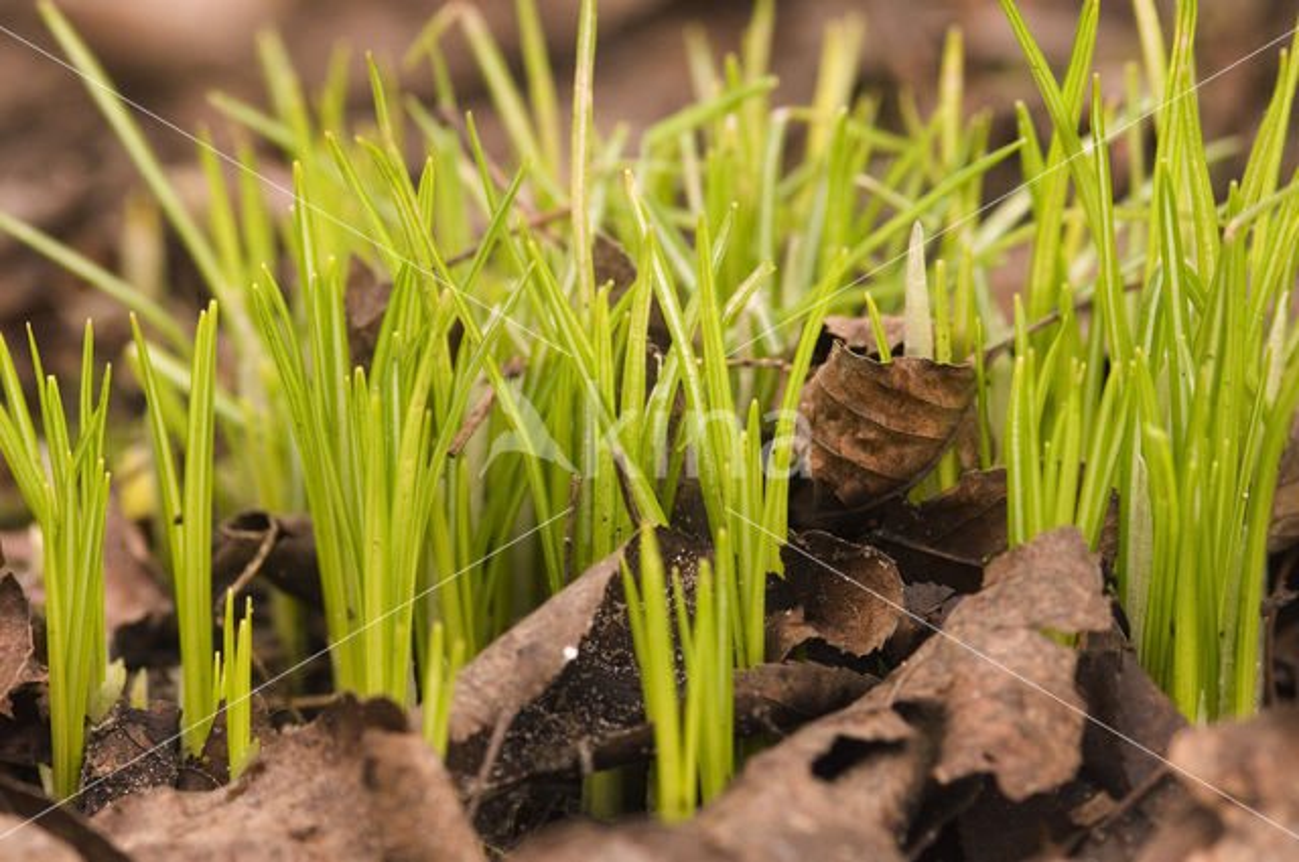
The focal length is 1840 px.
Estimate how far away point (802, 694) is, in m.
0.274
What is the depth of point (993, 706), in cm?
25.3
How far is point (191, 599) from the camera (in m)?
0.295
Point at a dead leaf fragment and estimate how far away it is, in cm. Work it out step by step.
Pixel: (1013, 668)
Endpoints: (981, 773), (1054, 530)
Apparent span = √((1054 - 981)² + (773 - 530)²) = 254 px
Physical span ≈ 3.6 cm
Depth = focal length · physical span / apparent span = 1840 · 3.6 / 254 = 26.1 cm
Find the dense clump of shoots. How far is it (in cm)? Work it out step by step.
Pixel: (189, 522)
Endpoints: (197, 753), (201, 315)
Apparent span = √((201 - 197)² + (753 - 315)²) = 438 px
Physical span ≈ 7.0 cm
Depth = focal length · physical span / apparent span = 1840 · 7.0 / 438 = 29.4 cm
